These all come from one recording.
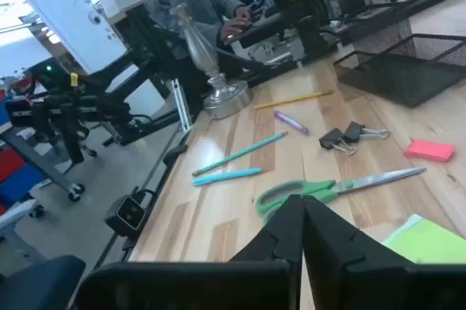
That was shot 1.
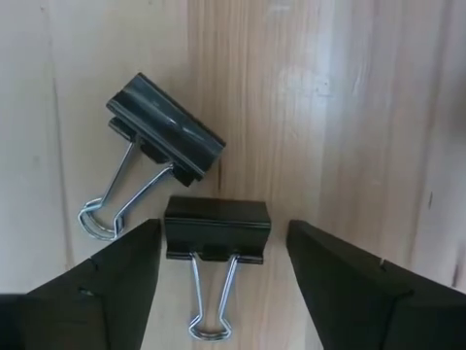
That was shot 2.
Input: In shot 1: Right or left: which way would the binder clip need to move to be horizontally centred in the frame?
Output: left
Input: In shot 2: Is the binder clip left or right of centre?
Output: left
